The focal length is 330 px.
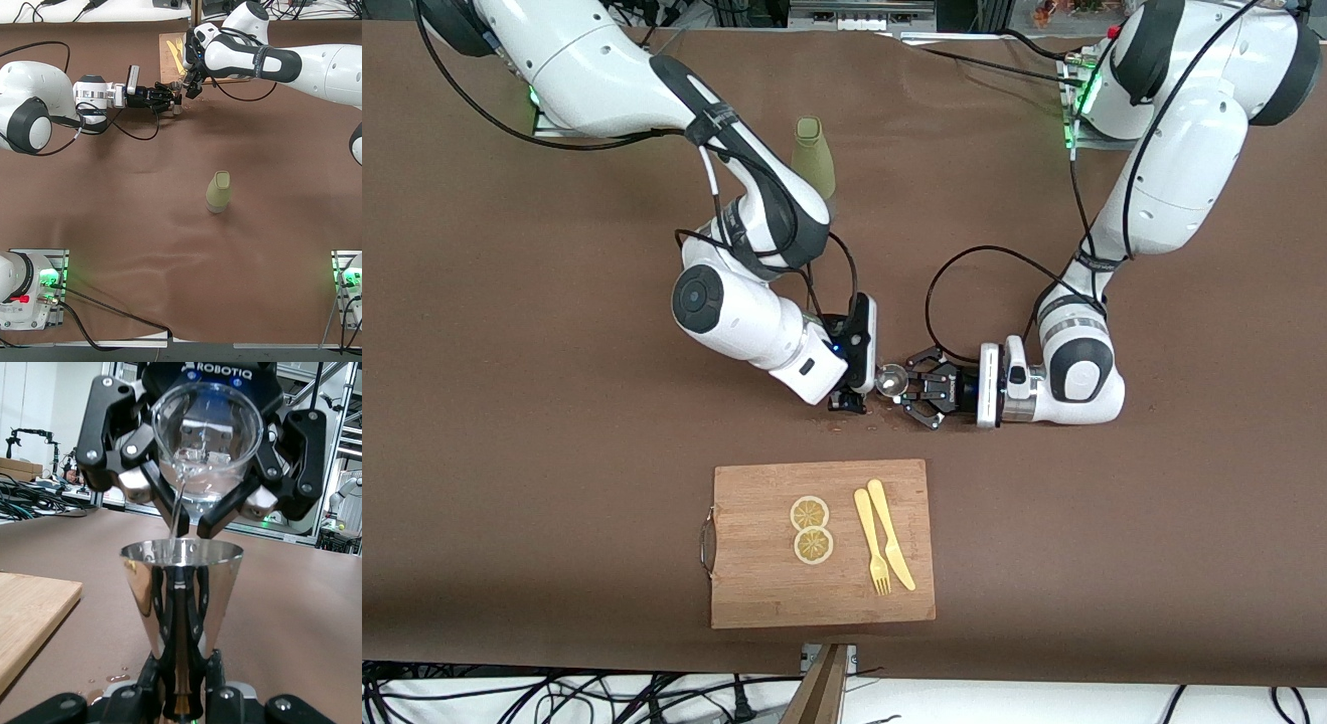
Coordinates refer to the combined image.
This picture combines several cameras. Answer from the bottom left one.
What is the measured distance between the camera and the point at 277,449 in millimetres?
239

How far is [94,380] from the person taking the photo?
0.741 feet

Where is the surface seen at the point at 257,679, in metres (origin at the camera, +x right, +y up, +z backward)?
(0.069, -0.123, -0.293)

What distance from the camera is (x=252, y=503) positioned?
202 mm

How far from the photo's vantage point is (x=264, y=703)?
0.851ft

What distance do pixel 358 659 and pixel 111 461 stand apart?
346 millimetres

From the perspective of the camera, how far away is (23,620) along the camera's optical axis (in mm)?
295

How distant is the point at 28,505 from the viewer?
40.58 inches

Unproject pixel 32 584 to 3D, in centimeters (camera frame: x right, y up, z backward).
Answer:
(-16.5, -4.7, -38.3)

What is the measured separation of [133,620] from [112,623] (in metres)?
0.03

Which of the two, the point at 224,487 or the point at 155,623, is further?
the point at 224,487

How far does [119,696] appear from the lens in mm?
118

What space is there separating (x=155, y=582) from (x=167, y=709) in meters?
0.06

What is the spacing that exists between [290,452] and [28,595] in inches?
11.28

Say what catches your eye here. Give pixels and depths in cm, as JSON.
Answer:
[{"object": "metal cup", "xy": [179, 600], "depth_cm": 10.7}]

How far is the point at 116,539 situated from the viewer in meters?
0.82

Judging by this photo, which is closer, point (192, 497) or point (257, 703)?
point (257, 703)

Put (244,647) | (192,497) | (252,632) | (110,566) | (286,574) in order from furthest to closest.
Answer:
(286,574)
(110,566)
(252,632)
(244,647)
(192,497)
